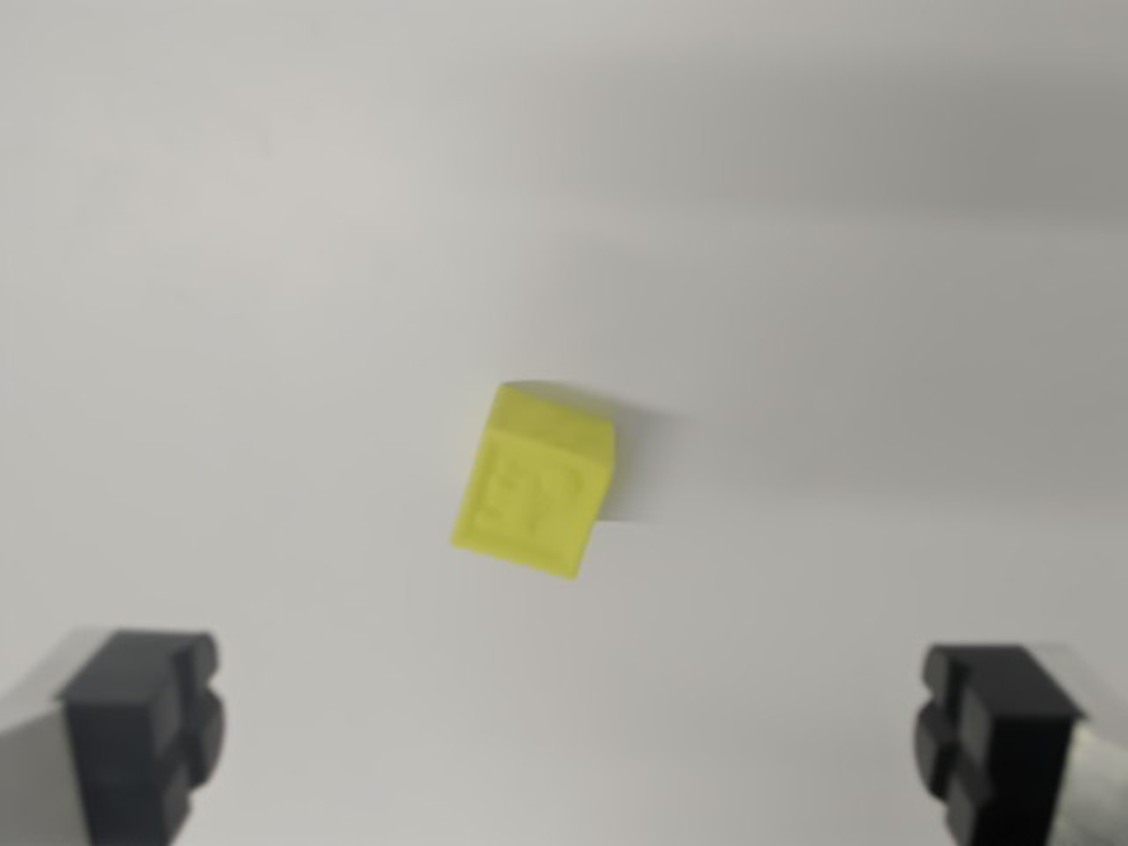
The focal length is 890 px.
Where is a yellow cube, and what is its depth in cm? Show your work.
Pixel: (547, 453)
Edges: (476, 463), (602, 503)
Span in pixels = √((602 - 476)² + (503 - 463)²) = 132 px
Real span ≈ 5.2 cm
Distance = focal length × real span / span in pixels = 890 × 5.2 / 132 = 35.1 cm
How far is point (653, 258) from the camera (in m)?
0.38
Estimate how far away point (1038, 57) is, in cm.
34.8
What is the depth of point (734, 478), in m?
0.41
